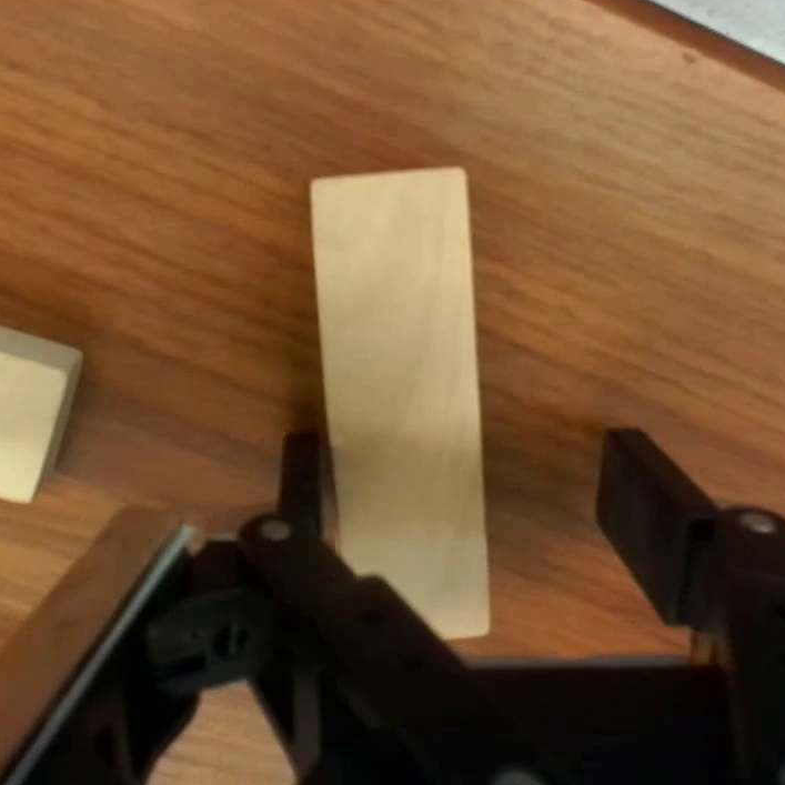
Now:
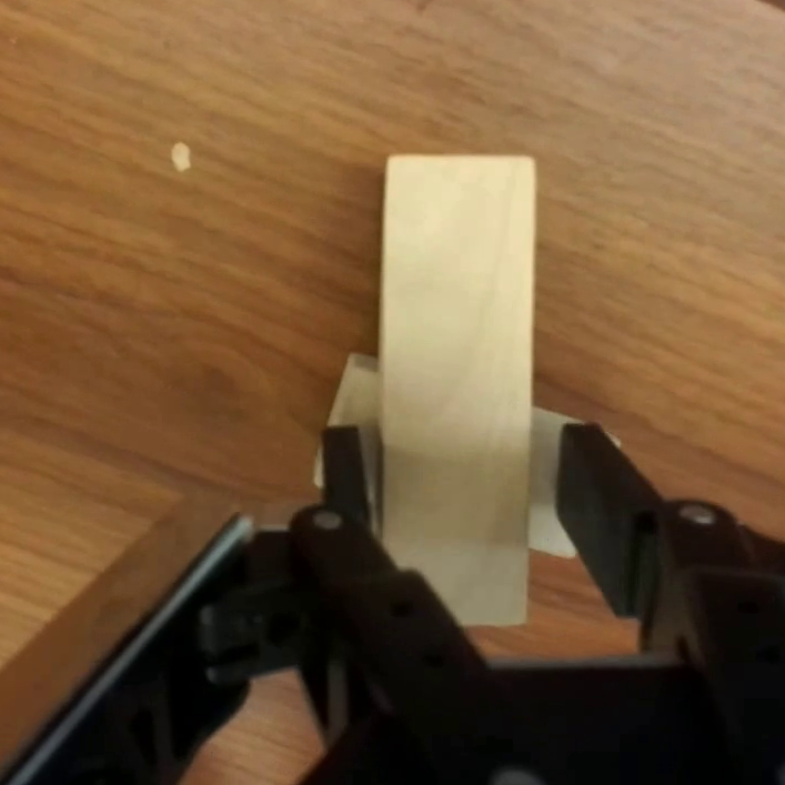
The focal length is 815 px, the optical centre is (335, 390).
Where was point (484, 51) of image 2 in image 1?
out of view
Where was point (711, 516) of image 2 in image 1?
on the gripper
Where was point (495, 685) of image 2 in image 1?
on the gripper
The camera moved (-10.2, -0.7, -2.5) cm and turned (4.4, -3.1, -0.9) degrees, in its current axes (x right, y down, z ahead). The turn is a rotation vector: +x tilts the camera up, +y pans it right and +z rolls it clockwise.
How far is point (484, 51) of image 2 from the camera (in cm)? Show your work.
In image 1: out of view, so can't triangulate
Depth by eye ≈ 16.9 cm
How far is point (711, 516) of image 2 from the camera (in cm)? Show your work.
In image 1: it moves with the camera, so can't triangulate
Depth by eye ≈ 12.5 cm
